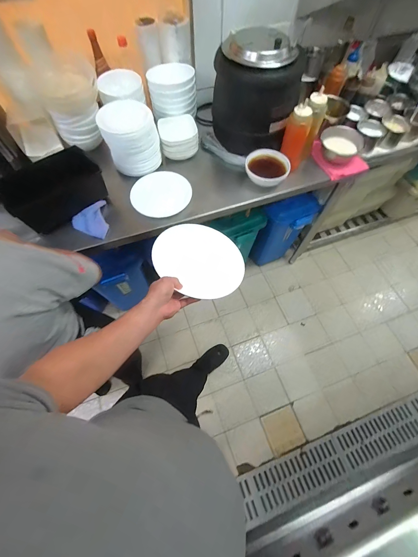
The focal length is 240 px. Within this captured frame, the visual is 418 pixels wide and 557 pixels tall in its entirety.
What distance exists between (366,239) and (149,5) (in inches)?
81.81

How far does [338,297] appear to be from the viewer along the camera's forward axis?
176.0 cm

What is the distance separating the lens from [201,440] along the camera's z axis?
43.6 cm

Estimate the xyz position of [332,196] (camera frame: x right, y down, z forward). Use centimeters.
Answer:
(64.3, -42.9, 127.4)

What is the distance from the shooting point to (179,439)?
431 mm

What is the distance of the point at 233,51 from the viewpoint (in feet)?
2.760

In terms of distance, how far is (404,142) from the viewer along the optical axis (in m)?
1.232

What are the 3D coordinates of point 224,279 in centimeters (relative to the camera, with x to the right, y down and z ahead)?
(4.4, 0.3, 67.8)

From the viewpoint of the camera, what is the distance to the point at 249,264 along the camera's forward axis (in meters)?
1.820

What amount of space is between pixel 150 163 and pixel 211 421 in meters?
1.429

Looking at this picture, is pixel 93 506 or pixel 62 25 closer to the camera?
pixel 93 506

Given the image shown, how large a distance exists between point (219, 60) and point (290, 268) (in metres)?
1.398

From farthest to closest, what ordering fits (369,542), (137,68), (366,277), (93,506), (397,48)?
1. (366,277)
2. (397,48)
3. (137,68)
4. (369,542)
5. (93,506)

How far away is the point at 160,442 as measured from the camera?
0.424m

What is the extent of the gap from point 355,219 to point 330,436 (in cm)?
161.2

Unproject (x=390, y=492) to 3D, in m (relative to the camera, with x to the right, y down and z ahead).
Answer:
(0.557, 0.656, 0.750)

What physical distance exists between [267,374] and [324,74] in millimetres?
1713

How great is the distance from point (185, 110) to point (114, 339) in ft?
3.515

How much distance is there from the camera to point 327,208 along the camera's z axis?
135.4 cm

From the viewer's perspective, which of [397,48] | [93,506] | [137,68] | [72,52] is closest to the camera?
[93,506]

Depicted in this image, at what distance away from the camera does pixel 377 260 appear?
210.8 cm

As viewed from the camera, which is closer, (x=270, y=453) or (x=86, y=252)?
(x=86, y=252)

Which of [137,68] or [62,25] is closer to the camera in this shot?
[62,25]
